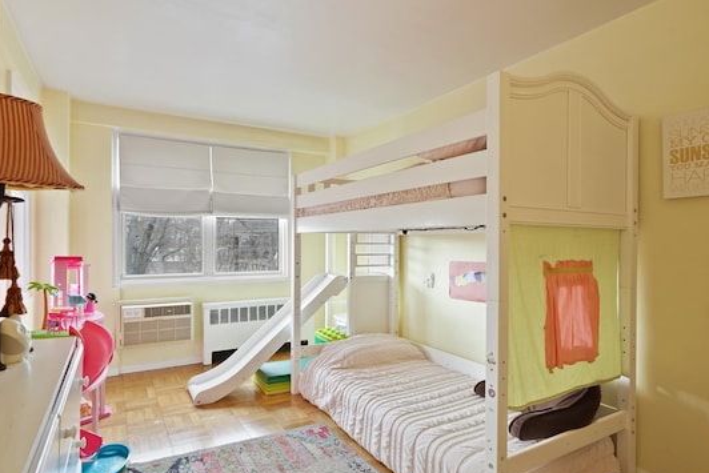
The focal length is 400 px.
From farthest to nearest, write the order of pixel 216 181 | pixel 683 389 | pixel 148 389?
1. pixel 216 181
2. pixel 148 389
3. pixel 683 389

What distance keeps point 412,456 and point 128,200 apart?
331 centimetres

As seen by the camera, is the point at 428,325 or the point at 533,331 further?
the point at 428,325

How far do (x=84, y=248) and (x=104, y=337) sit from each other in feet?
5.10

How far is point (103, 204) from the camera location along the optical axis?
11.9 feet

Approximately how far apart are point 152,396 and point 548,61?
3.85 m

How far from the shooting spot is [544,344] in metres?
1.81

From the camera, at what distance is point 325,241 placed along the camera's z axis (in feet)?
15.8

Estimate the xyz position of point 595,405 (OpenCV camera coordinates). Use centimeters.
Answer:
(122, 86, 208)

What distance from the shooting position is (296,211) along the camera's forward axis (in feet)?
11.1

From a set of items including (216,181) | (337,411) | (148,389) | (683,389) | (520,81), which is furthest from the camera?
(216,181)

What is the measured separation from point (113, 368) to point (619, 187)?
13.9 ft

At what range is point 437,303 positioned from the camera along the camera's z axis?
3567mm

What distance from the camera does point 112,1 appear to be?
2.06m

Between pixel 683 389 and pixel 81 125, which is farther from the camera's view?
pixel 81 125

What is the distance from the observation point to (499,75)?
5.28ft

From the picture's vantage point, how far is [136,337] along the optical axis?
3.70 m

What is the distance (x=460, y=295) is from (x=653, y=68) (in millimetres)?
1919

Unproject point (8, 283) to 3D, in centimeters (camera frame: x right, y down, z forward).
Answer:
(-206, 28, 227)

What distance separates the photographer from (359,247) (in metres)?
4.17

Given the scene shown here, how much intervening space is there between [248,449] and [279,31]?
2529 millimetres

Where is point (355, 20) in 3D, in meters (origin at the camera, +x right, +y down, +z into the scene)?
(0.00, -1.22, 2.26)

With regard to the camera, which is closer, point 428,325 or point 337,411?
point 337,411
